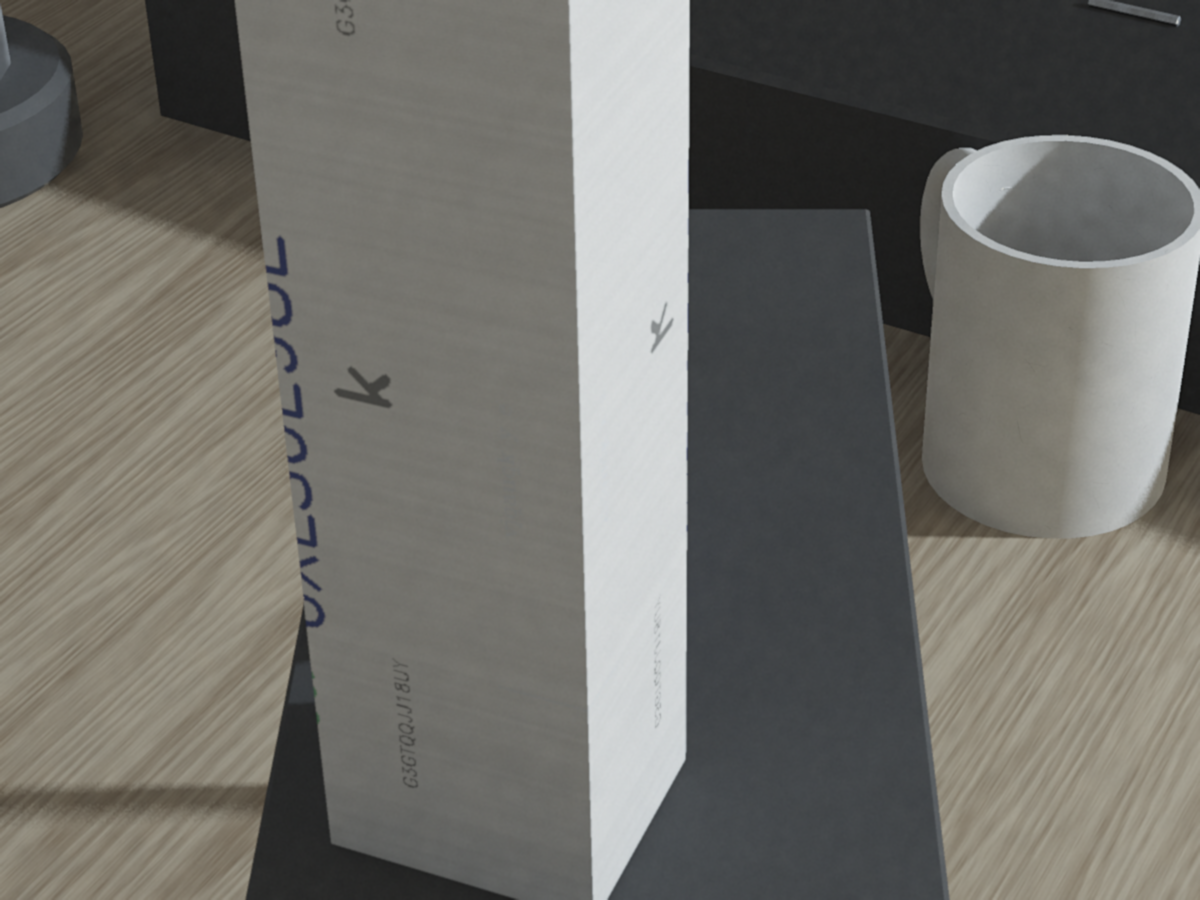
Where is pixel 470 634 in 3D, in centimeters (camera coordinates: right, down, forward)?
(-1.8, 2.6, 34.9)

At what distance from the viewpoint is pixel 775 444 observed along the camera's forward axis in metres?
0.474

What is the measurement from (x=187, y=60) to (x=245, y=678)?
313mm

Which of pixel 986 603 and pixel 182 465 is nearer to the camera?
pixel 986 603

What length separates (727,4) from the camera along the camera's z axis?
97.1 cm

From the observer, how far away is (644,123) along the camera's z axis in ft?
1.038

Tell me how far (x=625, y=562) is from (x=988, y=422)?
1.154 feet

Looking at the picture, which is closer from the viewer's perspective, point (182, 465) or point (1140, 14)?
point (182, 465)

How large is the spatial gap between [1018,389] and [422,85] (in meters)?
0.399

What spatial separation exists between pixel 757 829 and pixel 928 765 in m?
0.032

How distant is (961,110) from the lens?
897 mm

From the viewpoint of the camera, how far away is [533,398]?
319 mm

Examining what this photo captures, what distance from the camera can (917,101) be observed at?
904 millimetres

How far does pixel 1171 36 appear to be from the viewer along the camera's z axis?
0.942 metres

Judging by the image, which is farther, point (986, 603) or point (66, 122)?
point (66, 122)

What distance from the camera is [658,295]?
33.7cm

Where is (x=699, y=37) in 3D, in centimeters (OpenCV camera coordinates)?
(3.8, -15.9, 94.8)
